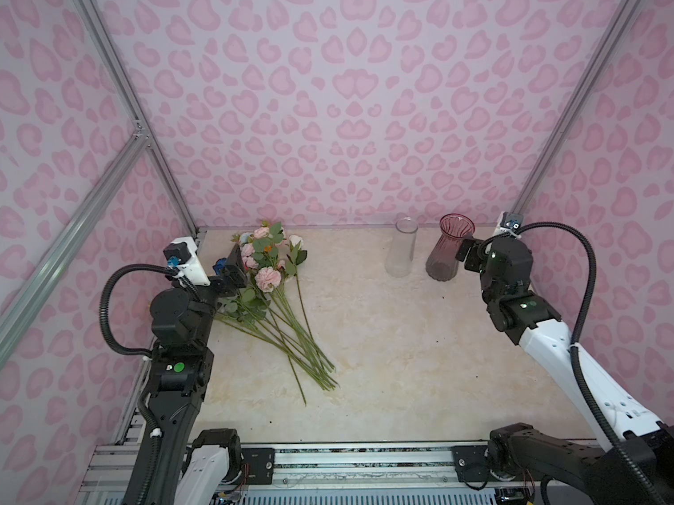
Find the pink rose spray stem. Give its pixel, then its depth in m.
(275, 322), 0.967 m
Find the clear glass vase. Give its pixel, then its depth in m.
(397, 265), 1.120 m
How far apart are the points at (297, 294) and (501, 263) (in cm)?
63.0
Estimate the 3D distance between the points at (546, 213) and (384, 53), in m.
0.716
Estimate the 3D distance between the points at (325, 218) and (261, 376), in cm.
60.0
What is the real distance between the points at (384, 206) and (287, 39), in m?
0.608
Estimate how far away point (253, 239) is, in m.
1.092
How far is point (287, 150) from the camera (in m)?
1.029
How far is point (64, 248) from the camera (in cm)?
65.3
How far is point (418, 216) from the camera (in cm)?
124.2
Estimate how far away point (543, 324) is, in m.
0.528
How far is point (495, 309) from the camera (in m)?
0.573
